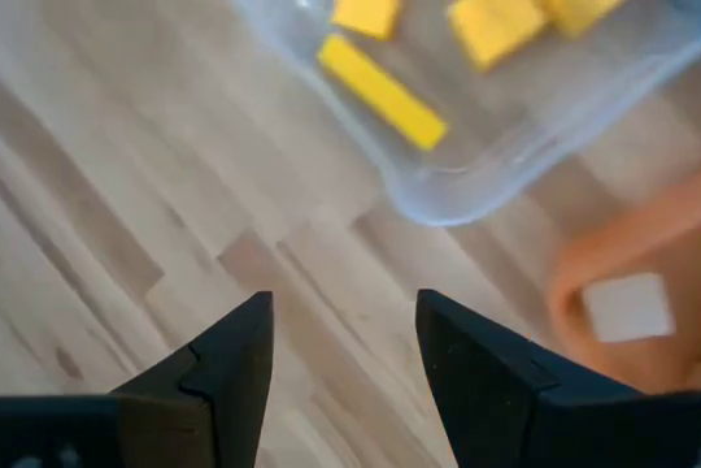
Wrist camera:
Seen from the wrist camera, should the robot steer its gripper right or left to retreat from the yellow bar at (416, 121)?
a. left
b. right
a
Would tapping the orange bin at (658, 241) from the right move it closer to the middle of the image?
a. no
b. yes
b
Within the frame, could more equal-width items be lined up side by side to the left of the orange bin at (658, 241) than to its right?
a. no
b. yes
b
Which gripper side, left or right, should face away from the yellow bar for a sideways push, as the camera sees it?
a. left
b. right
a
